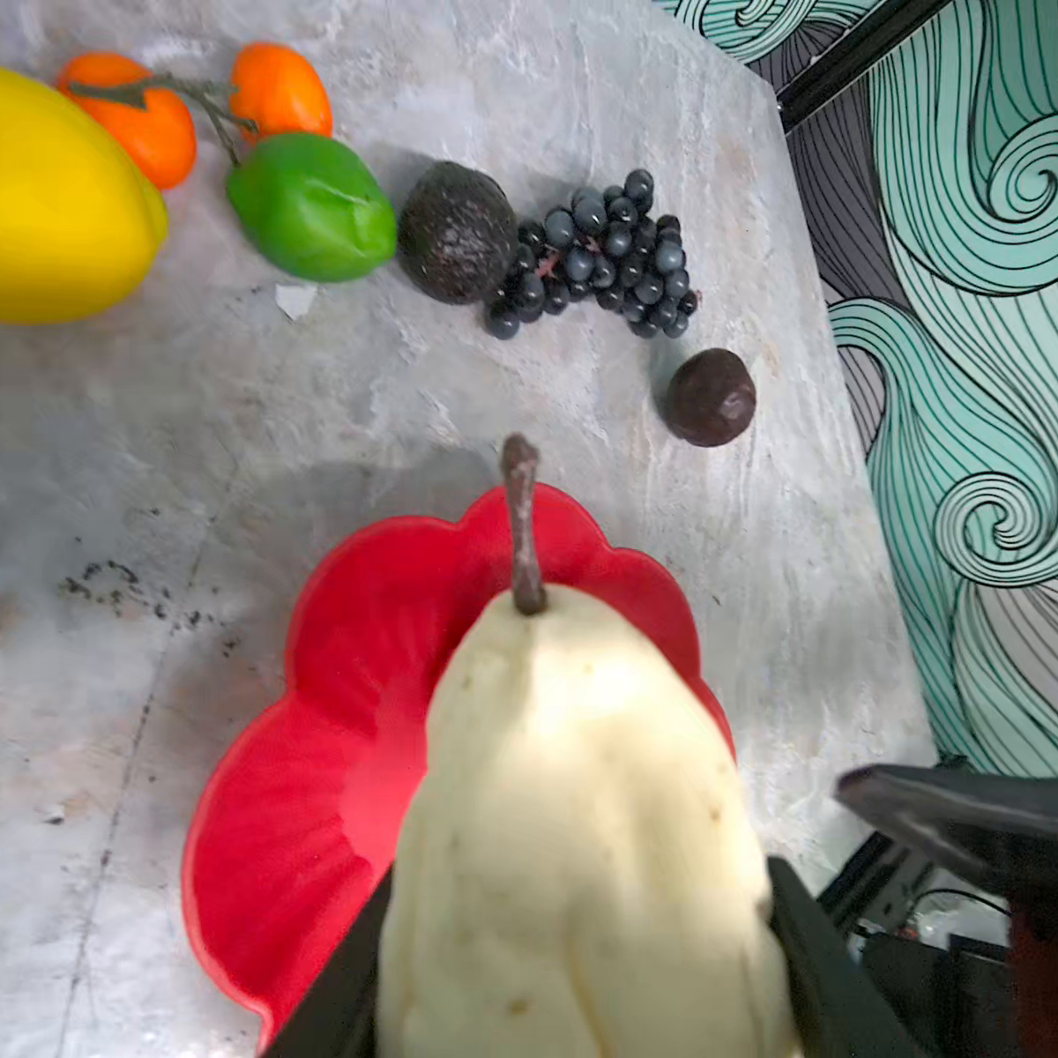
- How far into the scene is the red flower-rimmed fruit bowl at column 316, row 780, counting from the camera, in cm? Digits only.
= 22.6
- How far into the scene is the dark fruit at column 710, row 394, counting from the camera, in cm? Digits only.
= 39.2
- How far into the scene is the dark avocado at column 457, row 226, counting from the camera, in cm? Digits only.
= 27.3
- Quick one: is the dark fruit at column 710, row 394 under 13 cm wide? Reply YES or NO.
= YES.
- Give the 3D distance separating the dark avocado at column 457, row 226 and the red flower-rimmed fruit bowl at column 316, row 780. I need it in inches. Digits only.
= 9.1
